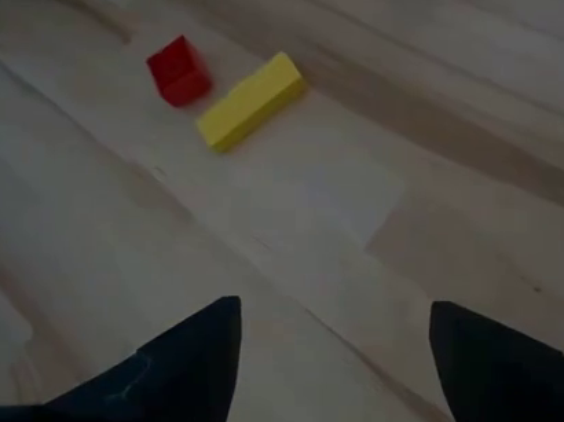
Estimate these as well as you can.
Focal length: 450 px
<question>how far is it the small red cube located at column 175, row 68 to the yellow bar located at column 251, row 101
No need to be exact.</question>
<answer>6 centimeters.</answer>
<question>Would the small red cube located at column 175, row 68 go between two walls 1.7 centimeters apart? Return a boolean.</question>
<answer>False</answer>
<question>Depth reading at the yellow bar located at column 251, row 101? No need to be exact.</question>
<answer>28 centimeters.</answer>
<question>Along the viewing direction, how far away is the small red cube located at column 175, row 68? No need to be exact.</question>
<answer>29 centimeters.</answer>
